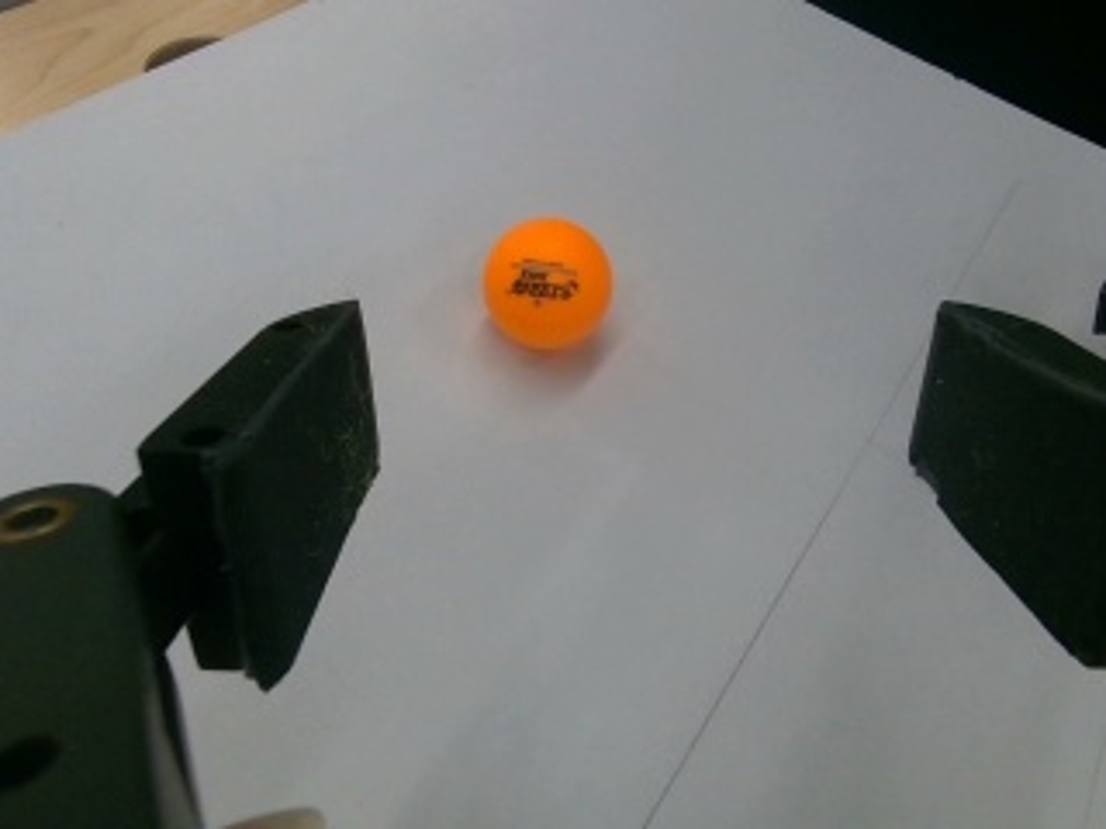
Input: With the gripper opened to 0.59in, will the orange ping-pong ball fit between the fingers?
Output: Nope.
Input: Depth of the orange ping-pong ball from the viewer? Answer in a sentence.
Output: Measured from the camera, the orange ping-pong ball is 8in away.
